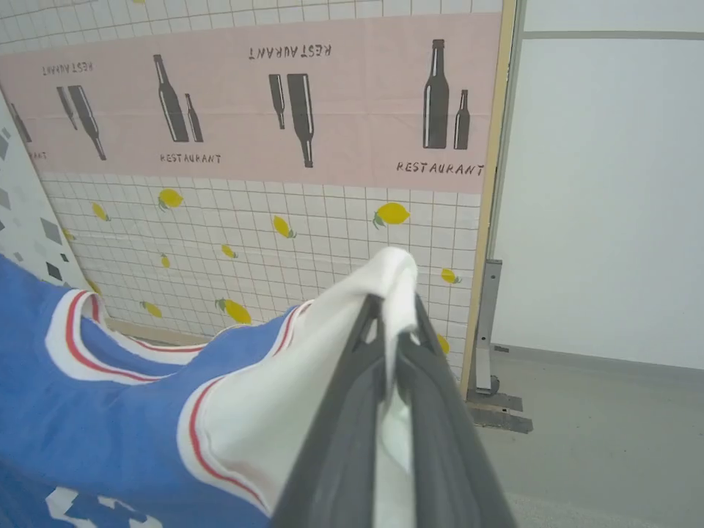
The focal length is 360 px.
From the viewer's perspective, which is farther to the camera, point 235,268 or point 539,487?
point 235,268

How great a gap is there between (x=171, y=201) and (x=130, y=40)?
365mm

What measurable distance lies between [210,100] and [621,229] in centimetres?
98.0

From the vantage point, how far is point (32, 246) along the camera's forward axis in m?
1.285

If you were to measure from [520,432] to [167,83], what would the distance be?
1.178 metres

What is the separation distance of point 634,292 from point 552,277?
0.202m

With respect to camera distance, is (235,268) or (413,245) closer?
(413,245)

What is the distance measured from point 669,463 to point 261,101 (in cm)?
123.1

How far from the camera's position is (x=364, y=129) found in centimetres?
72.3

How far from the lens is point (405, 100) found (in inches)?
26.41

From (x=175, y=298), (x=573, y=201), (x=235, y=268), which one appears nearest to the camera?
(x=573, y=201)

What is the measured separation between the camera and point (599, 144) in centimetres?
73.9

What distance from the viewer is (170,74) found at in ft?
2.623

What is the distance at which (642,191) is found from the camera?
29.59 inches

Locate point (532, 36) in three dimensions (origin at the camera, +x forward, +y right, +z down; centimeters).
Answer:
(69.6, 36.8, -46.3)

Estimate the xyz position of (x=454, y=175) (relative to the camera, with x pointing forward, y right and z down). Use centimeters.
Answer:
(70.6, 20.6, -17.6)

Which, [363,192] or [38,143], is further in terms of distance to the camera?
[38,143]

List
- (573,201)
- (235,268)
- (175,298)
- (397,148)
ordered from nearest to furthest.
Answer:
(397,148), (573,201), (235,268), (175,298)

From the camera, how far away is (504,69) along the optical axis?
1.927ft

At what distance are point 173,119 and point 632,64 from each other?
982 mm

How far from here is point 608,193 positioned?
777 mm

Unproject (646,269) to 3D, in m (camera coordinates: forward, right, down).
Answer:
(0.826, 0.726, 0.014)

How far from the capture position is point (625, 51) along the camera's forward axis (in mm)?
650
